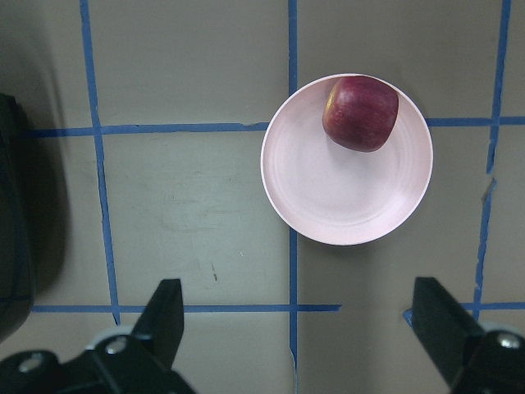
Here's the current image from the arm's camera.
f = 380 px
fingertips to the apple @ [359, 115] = 26.1 cm
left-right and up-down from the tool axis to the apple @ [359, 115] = 7.2 cm right and 7.0 cm up
